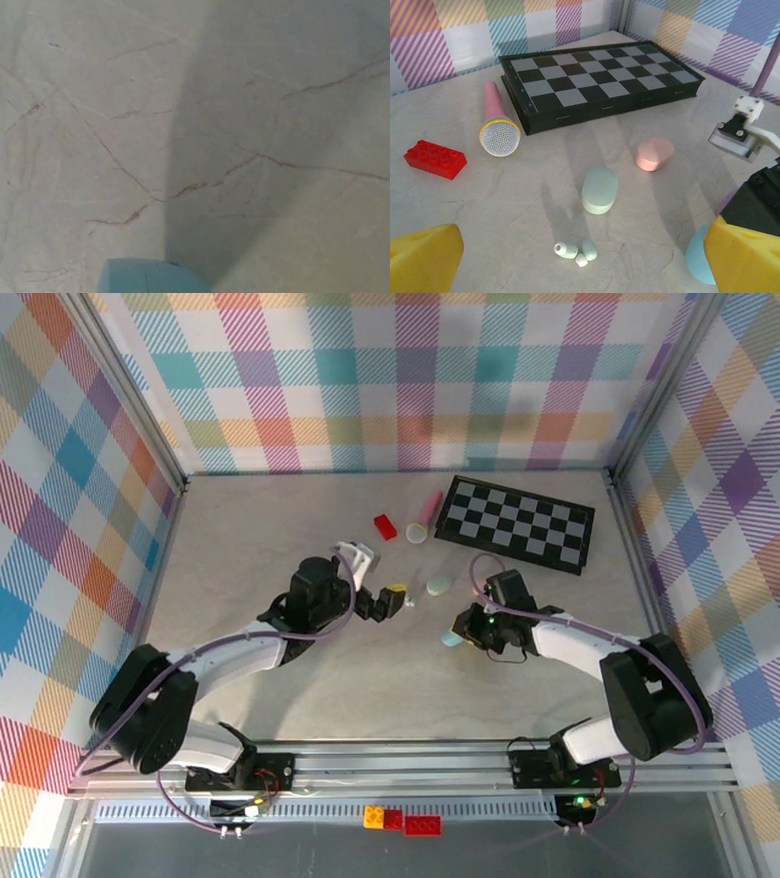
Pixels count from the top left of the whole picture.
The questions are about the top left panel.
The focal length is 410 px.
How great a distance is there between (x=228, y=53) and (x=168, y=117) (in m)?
0.024

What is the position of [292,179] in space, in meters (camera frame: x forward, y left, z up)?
(0.099, -0.023, -0.008)

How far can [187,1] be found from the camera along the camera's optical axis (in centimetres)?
10.4

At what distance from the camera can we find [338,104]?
9.1 cm

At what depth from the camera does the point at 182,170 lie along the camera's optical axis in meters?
0.114

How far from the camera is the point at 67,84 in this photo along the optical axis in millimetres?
131

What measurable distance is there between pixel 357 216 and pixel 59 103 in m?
0.097

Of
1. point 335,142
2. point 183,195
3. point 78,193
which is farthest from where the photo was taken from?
point 78,193

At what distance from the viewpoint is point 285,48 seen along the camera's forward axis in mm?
94

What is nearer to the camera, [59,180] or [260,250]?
[260,250]

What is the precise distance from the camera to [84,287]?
5.75 inches

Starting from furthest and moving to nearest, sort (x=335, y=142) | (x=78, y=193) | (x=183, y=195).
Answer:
(x=78, y=193) > (x=183, y=195) > (x=335, y=142)

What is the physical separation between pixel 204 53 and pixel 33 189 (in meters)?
0.089

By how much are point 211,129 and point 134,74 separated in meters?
0.029

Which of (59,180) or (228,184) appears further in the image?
(59,180)

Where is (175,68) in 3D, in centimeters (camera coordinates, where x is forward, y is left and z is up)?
(11.0, 0.5, 2.0)

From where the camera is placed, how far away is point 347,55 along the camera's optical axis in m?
0.088

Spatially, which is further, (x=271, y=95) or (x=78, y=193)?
(x=78, y=193)

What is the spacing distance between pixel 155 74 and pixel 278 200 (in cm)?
4.7

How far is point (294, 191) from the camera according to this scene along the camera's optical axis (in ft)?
0.324

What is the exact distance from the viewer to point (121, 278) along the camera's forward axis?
8.4cm

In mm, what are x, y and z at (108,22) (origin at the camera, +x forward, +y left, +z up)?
(118, 25, 36)
